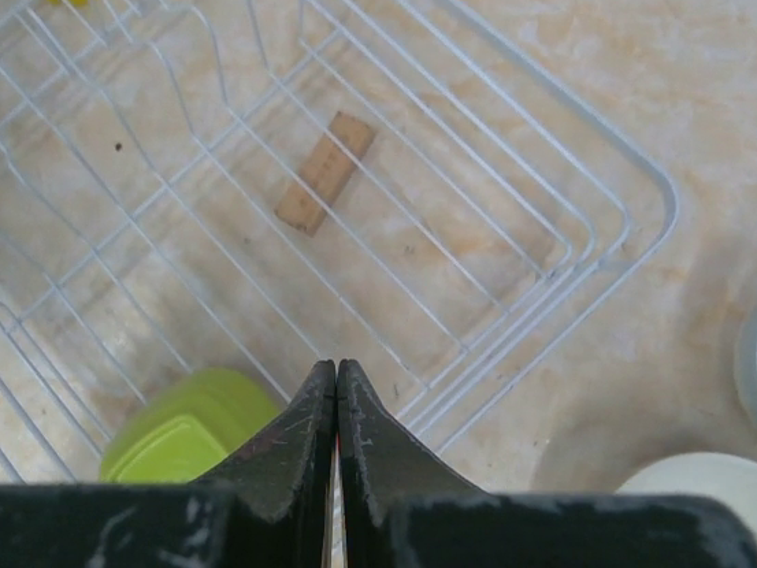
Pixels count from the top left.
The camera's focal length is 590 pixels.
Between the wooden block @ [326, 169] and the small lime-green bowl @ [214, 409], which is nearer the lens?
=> small lime-green bowl
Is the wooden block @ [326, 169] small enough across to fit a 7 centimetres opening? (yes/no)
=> yes
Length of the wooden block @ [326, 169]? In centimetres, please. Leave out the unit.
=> 7.6
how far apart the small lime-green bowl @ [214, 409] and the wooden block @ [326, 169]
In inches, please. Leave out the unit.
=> 6.2
